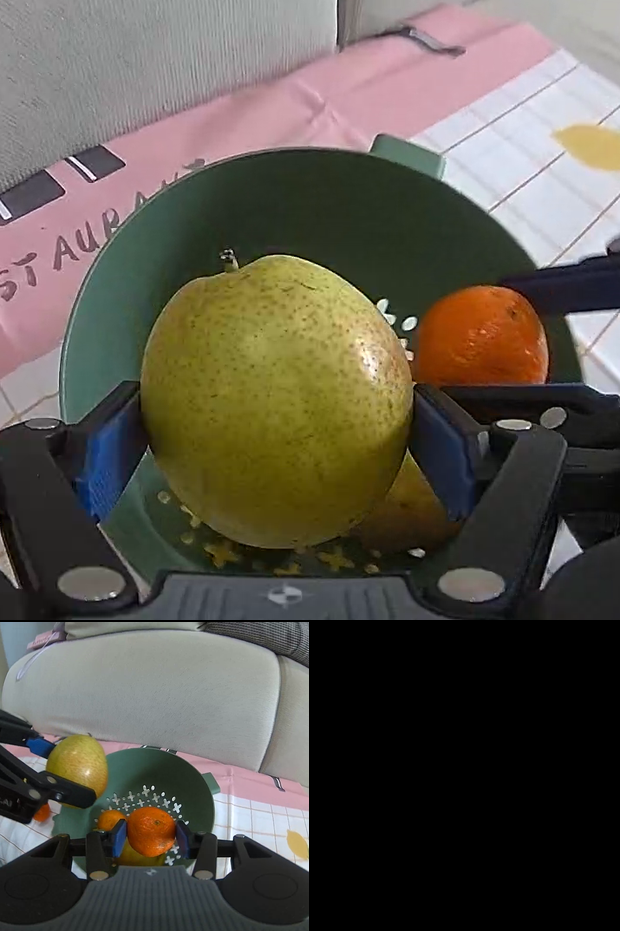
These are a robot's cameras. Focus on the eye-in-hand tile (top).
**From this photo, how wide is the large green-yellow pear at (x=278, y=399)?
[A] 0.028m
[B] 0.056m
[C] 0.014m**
B

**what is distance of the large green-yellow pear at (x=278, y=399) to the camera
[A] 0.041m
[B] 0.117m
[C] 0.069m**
B

